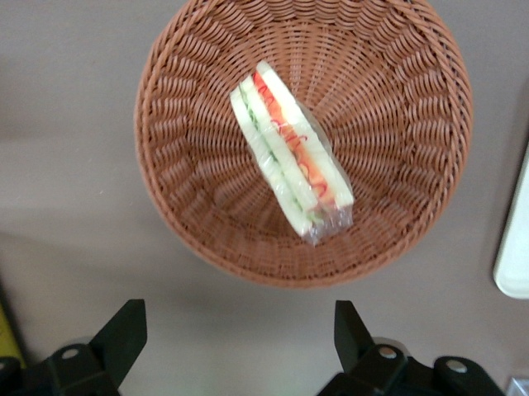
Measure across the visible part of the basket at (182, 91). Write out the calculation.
True size ≈ 28.9 cm
Edge pixels: (136, 143), (469, 143)
Apparent size = 469 − 136 = 333 px
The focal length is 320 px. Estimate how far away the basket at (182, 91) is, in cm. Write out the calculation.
Depth = focal length × true size / apparent size = 320 × 28.9 / 333 = 27.8 cm
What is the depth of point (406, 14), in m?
0.23
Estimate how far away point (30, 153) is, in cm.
36.0
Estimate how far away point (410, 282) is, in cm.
39.0
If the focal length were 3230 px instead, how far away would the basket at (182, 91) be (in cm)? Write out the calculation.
Depth = focal length × true size / apparent size = 3230 × 28.9 / 333 = 280.3 cm
